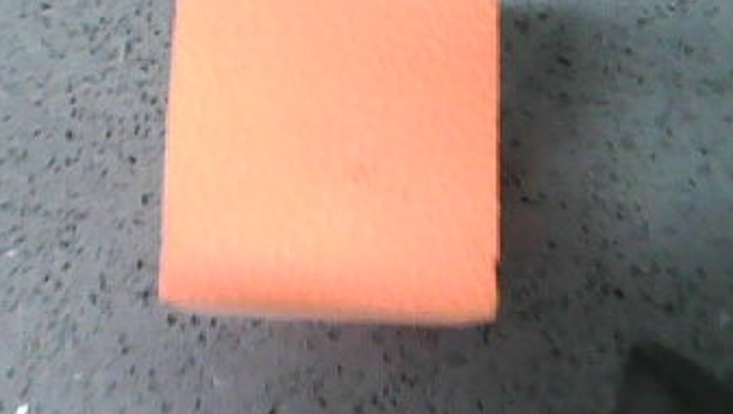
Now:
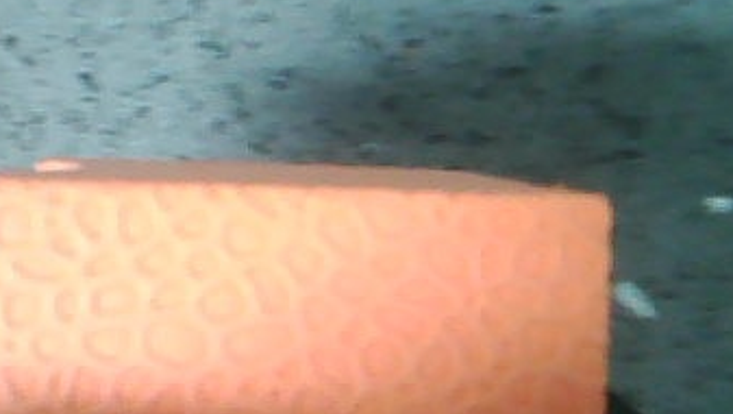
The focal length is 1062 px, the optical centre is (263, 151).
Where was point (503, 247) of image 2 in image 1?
moved
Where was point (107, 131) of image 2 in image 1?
out of view
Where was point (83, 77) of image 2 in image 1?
out of view
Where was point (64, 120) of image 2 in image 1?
out of view
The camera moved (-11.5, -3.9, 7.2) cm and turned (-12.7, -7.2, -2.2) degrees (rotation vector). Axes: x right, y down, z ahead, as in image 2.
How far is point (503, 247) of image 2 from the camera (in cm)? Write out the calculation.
Same point in image 1: it moved, so can't triangulate
Estimated depth ≈ 8.6 cm
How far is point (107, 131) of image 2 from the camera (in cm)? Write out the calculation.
Same point in image 1: out of view, so can't triangulate
Estimated depth ≈ 19.5 cm
